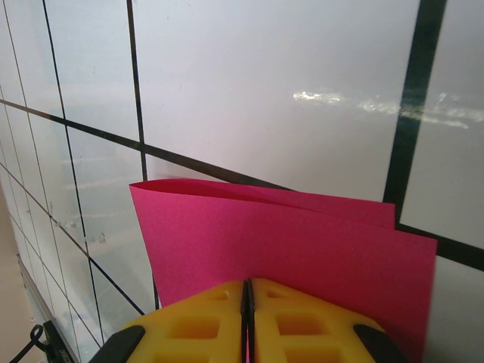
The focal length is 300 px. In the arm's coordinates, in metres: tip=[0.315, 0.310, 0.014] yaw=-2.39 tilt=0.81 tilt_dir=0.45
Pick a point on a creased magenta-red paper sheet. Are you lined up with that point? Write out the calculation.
Creased magenta-red paper sheet: at (212, 234)
Where the gripper would land if lowered vertically: (255, 290)
Gap right in the picture ≈ -0.012 m
Gap up in the picture ≈ 0.018 m
Picture right, in the arm's axes = (cos(yaw), sin(yaw)) = (cos(-2.39), sin(-2.39)) = (-0.731, -0.683)
Picture up, in the arm's axes = (-sin(yaw), cos(yaw)) = (0.683, -0.731)
Move = gap right · picture right + gap up · picture up = -0.012 · (-0.731, -0.683) + 0.018 · (0.683, -0.731) = (0.021, -0.005) m
Goal = tip + move = (0.315, 0.310) + (0.021, -0.005) = (0.336, 0.305) m
Distance to move = √(0.021² + (-0.005)²) = 0.022 m
Lined up (within 0.02 m)? 0.022 ≥ 0.02, so no
